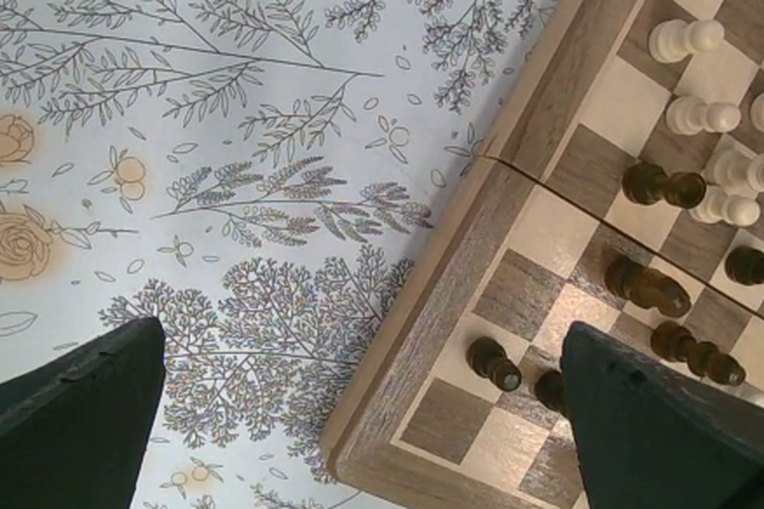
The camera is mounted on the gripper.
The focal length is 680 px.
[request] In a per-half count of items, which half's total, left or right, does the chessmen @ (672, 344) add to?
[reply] right
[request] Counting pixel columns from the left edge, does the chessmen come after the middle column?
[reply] yes
